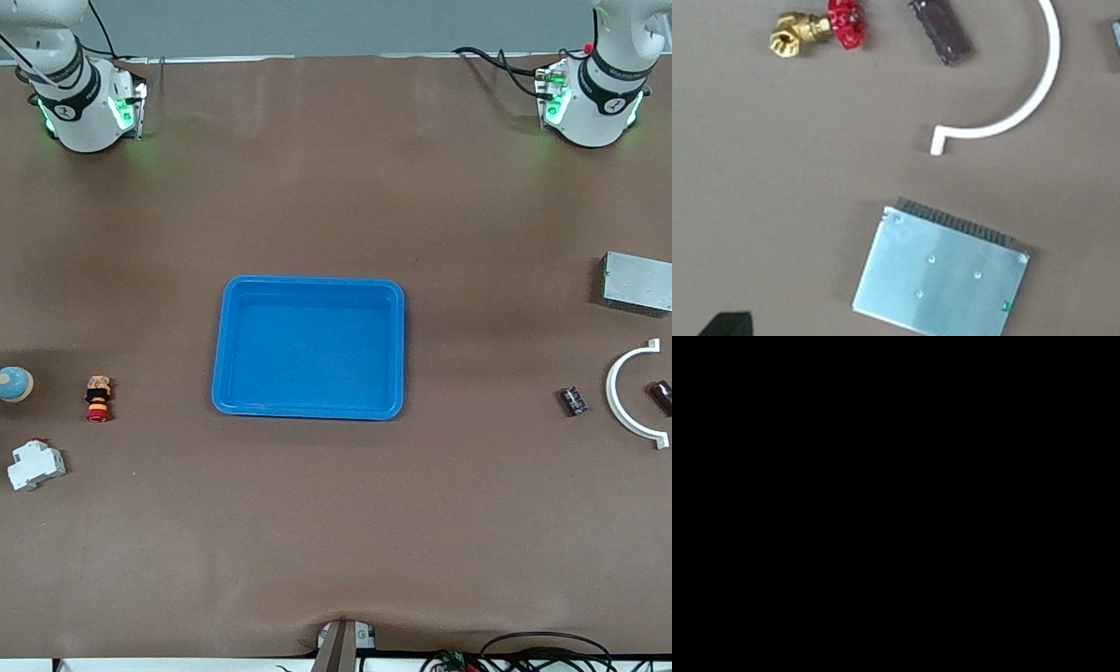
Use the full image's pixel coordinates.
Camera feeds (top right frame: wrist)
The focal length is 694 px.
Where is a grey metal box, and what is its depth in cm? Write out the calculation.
Position in the image: (942, 281)
Endpoints: (871, 251), (1015, 301)
Span in the image = sqrt((1015 - 871)^2 + (301 - 251)^2) = 152 px
Actual span ≈ 13.2 cm
Distance from the camera = focal length * actual span / span in the image = 694 * 13.2 / 152 = 60.3 cm
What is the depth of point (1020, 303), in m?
0.632
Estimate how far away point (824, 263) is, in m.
0.630
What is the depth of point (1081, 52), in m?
0.606
